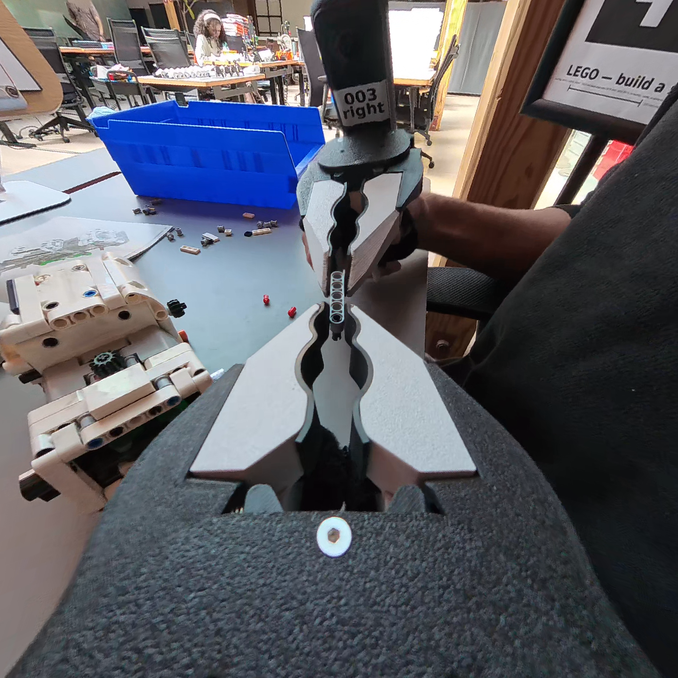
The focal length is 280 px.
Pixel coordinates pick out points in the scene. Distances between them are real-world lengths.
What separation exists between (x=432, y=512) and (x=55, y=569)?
0.630ft

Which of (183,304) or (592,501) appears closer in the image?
(592,501)

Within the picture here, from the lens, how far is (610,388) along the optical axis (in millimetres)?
145

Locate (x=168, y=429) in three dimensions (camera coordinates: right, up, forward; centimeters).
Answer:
(-4.4, -2.3, 7.3)

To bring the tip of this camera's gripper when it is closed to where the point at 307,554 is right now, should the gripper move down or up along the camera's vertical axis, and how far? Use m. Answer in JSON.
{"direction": "down", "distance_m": 0.050}

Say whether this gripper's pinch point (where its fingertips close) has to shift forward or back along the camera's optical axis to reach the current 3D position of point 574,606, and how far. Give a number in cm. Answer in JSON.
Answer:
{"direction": "back", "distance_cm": 10.8}

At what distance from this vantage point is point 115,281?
0.157 m

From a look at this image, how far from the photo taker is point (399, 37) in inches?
116.92

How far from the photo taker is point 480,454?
68 millimetres

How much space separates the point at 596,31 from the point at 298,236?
48.8cm

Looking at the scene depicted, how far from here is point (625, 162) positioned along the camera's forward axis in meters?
0.171

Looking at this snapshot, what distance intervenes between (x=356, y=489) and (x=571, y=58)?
64.6 cm

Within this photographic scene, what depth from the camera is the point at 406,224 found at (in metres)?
0.252

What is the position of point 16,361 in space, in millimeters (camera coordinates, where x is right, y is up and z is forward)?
(-154, -11, 136)

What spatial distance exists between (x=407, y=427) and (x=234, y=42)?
5.585 metres

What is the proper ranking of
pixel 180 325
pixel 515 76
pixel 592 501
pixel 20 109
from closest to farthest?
pixel 592 501 < pixel 180 325 < pixel 20 109 < pixel 515 76

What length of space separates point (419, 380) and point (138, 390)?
0.124 metres

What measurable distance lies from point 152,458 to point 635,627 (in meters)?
0.192

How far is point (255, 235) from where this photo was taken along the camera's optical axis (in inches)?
15.02

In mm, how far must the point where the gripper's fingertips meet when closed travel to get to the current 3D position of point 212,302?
183

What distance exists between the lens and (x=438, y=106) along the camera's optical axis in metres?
4.143

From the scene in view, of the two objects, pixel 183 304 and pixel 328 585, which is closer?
pixel 328 585

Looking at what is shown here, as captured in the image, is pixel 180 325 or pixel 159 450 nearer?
pixel 159 450

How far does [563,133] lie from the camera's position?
1.922 ft

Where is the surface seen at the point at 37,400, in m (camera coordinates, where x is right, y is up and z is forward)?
(-0.214, -0.044, 0.202)

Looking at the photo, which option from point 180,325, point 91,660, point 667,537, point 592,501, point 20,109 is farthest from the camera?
point 20,109

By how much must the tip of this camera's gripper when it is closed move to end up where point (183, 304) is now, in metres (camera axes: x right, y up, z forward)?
(-0.114, 0.011, 0.057)
